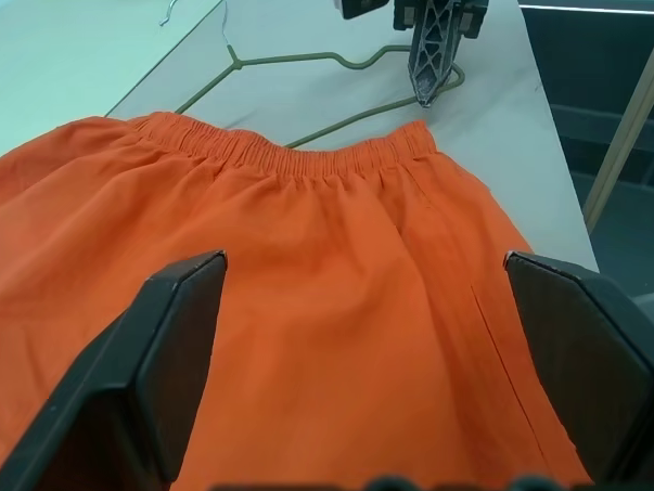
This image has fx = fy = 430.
farther from camera: the spot at (138, 144) than the spot at (556, 206)? yes
farther from camera: the spot at (153, 380) or the spot at (215, 194)? spot at (215, 194)
Need the farther of the spot at (193, 344) and the spot at (214, 448) from the camera. spot at (214, 448)
